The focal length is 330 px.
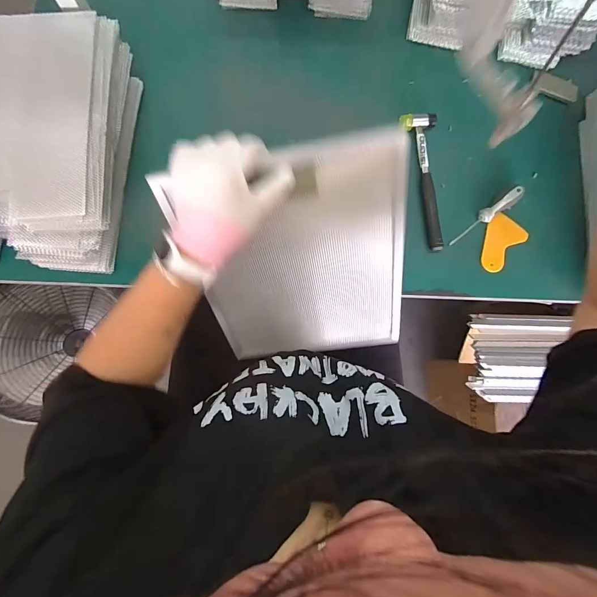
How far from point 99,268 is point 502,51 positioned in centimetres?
81.4

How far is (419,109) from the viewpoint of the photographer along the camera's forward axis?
60.7 centimetres

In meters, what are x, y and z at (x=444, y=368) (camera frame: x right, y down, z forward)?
(0.412, 0.193, 0.953)

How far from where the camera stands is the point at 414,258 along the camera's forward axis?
67.8 centimetres

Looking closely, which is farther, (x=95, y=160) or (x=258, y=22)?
(x=258, y=22)

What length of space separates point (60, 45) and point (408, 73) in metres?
0.57

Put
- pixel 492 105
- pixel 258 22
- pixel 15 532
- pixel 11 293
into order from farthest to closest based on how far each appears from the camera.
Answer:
1. pixel 11 293
2. pixel 258 22
3. pixel 492 105
4. pixel 15 532

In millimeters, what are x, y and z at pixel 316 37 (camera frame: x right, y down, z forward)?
(35, -501, 614)

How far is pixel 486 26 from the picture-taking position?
226 mm

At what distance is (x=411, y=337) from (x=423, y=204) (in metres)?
0.74

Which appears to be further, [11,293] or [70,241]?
[11,293]

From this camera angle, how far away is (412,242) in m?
0.67

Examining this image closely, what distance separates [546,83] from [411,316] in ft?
2.46

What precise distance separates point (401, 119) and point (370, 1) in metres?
0.22

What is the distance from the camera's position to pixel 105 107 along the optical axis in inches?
18.10

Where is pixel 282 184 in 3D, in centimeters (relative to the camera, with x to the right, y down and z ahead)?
(-1.7, -12.2, 34.6)

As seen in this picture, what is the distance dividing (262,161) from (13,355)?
0.90 metres

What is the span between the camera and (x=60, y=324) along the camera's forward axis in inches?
35.14

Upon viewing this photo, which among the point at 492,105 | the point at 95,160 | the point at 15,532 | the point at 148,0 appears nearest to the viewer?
the point at 15,532

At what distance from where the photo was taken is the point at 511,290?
2.070 ft

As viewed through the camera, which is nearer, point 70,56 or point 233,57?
point 70,56

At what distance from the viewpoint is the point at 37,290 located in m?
0.85

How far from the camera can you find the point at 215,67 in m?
0.61
